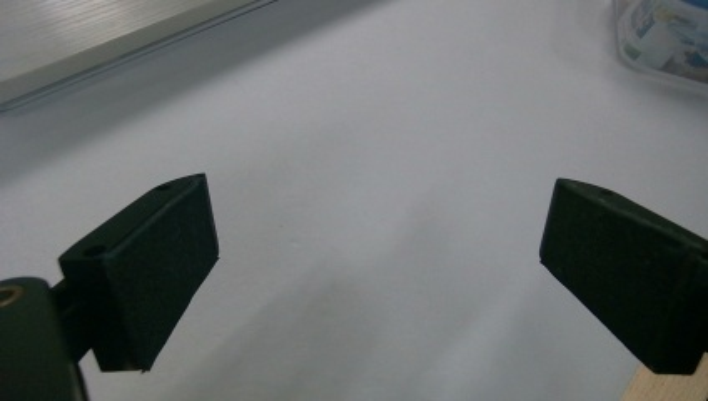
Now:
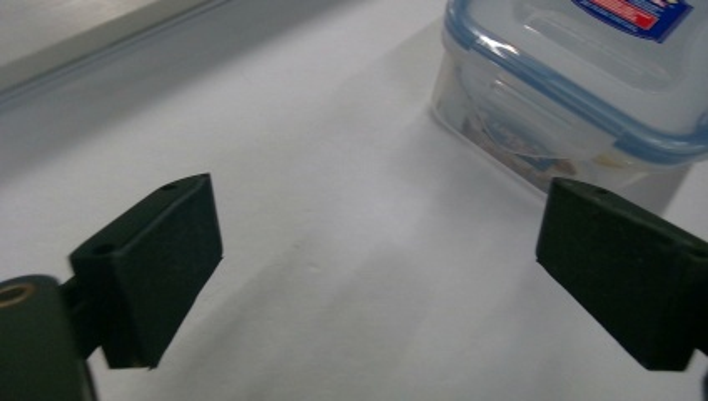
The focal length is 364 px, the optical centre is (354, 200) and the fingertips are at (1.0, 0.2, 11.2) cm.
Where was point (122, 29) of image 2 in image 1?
[133, 43]
